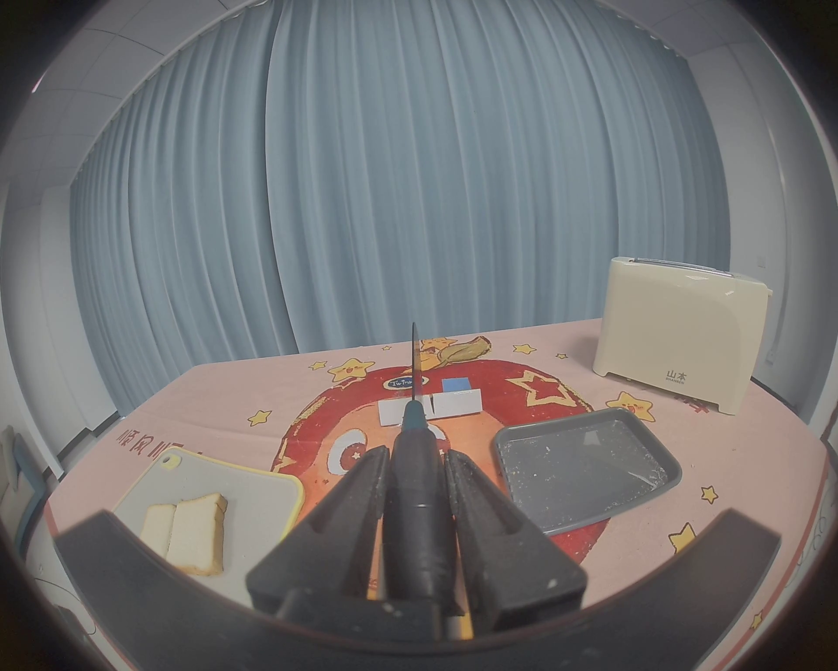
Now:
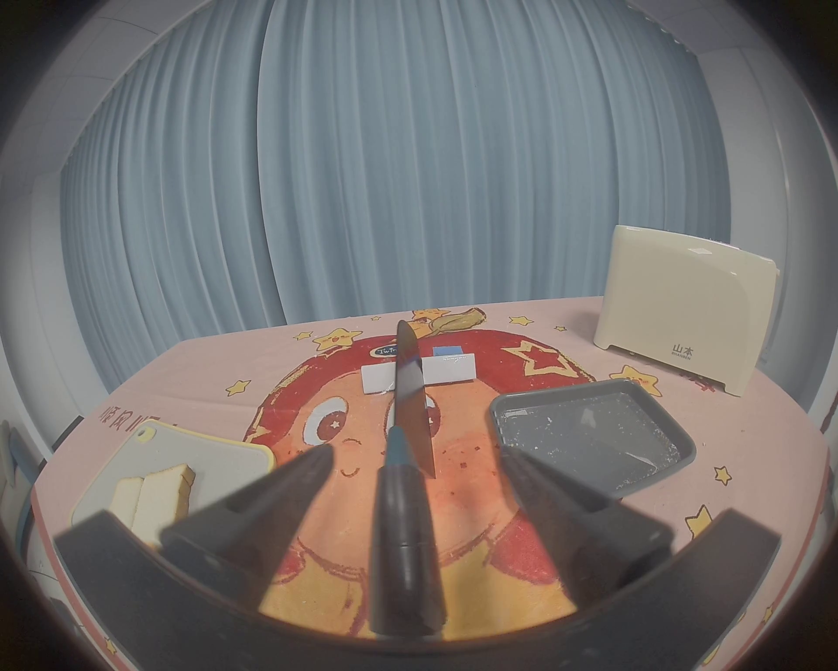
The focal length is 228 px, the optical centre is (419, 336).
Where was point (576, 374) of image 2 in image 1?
[575, 403]
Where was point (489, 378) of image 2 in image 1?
[494, 410]
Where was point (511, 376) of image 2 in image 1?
[514, 407]
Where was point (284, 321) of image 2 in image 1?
[296, 348]
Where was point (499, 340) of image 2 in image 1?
[503, 370]
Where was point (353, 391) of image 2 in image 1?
[371, 423]
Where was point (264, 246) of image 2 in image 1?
[275, 271]
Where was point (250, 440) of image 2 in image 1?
[278, 470]
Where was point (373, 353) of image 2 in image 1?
[387, 385]
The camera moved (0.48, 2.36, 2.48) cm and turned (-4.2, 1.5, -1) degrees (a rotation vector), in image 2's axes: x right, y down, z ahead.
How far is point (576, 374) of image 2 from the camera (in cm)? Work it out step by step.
Match in image 1: (575, 403)
Lens distortion: too large to triangulate
Estimated depth: about 21.9 cm
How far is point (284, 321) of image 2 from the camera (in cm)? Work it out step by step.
Match in image 1: (296, 348)
Lens distortion: too large to triangulate
Estimated depth: about 95.4 cm
